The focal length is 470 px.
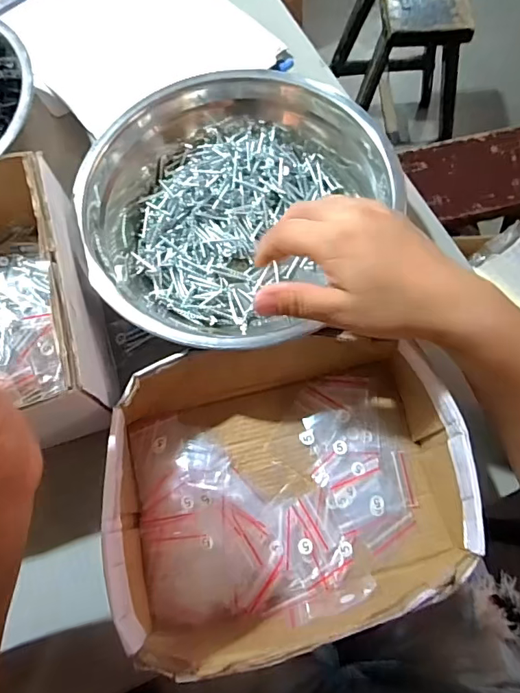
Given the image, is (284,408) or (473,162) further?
(473,162)

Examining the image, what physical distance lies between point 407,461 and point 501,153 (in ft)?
2.214

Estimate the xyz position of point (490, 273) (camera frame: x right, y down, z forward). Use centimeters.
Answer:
(33.9, -10.8, 69.1)

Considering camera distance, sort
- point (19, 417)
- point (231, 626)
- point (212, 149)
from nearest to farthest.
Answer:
point (19, 417) → point (231, 626) → point (212, 149)

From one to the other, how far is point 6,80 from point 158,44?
0.181 metres

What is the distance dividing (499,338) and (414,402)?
0.113m

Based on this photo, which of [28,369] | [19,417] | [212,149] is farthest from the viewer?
[212,149]

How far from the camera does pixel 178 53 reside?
1.687 ft

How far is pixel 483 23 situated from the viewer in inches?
66.85

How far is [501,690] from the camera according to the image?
449 mm

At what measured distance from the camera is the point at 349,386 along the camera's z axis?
0.368 metres

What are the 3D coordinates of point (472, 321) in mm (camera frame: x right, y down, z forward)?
(117, -13, 259)

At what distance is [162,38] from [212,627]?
22.70 inches

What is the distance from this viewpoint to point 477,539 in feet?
0.903

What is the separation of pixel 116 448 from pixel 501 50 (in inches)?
78.31

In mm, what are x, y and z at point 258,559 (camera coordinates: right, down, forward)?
(-1, 145, 322)

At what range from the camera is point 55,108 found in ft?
1.583

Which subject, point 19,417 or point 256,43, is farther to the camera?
point 256,43

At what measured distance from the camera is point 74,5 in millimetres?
533

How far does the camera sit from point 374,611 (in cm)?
27.2

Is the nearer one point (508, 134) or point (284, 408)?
point (284, 408)

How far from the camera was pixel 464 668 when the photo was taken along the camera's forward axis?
1.516 ft

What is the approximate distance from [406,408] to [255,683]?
14.42 inches
